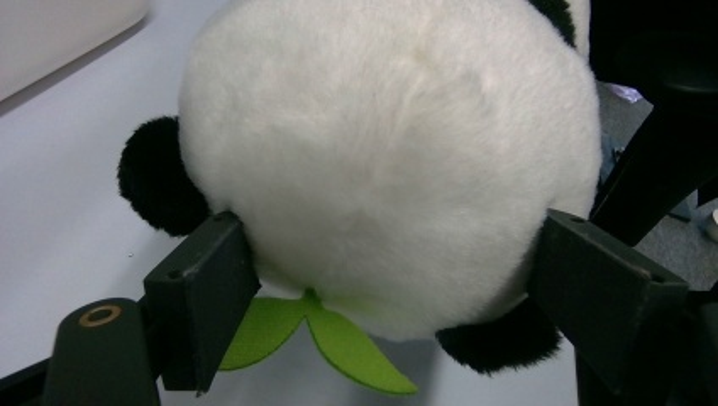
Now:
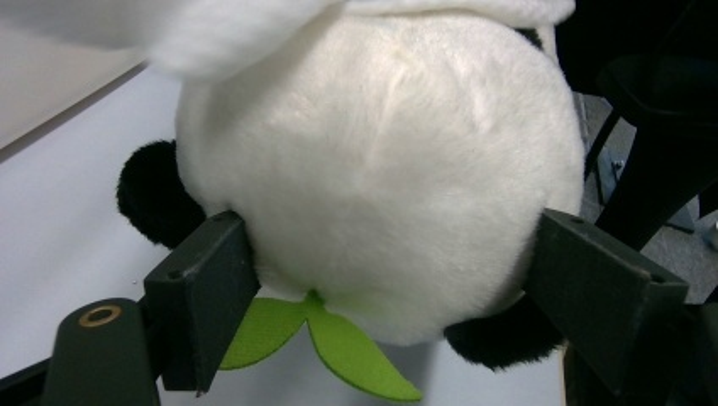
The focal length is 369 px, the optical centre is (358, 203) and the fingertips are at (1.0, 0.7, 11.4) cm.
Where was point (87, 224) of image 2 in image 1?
[85, 194]
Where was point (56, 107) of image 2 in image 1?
[62, 57]
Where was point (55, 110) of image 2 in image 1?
[60, 61]
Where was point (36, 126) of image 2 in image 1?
[41, 76]
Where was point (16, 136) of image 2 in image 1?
[19, 86]
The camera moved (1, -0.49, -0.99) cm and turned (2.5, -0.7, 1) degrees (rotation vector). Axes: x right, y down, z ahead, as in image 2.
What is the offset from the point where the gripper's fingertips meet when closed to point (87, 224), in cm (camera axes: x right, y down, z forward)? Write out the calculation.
In image 1: (85, 194)
Lens distortion: small
Corrected for the turn = (85, 194) rotated by (-2.5, 0.7, -1) degrees = (92, 215)
Disparity in y = 215 - 224 = -9 px, too small to triangulate
Depth ≈ 19.6 cm
Right of the camera ≈ -14.6 cm
Down from the camera ≈ 1.1 cm
From the fingertips = (right, down, depth) - fingertips = (-14.6, 1.1, 19.6) - (1.0, 0.7, 11.4) = (-15.6, 0.4, 8.2) cm
Is that point where the fingertips would close? no
